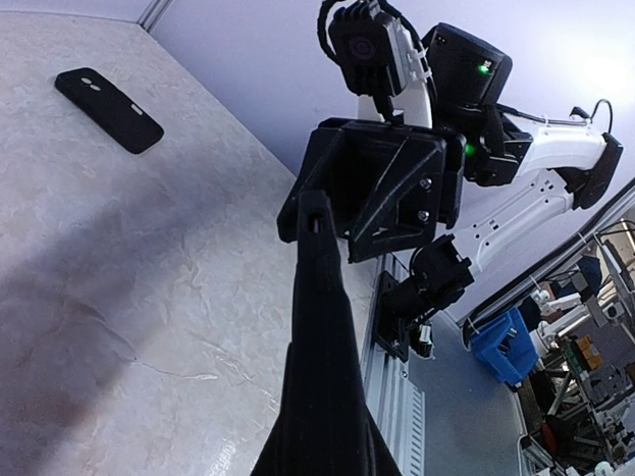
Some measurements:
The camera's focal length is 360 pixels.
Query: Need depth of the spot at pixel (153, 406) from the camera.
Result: The spot at pixel (153, 406) sits about 21.0 cm away.
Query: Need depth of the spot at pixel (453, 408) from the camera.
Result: The spot at pixel (453, 408) sits about 50.8 cm away.
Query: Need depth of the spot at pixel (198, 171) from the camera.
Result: The spot at pixel (198, 171) sits about 43.8 cm away.
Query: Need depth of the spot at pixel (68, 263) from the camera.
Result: The spot at pixel (68, 263) sits about 22.8 cm away.
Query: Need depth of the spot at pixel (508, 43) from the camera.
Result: The spot at pixel (508, 43) sits about 55.1 cm away.
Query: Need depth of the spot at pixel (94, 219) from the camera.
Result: The spot at pixel (94, 219) sits about 27.0 cm away.
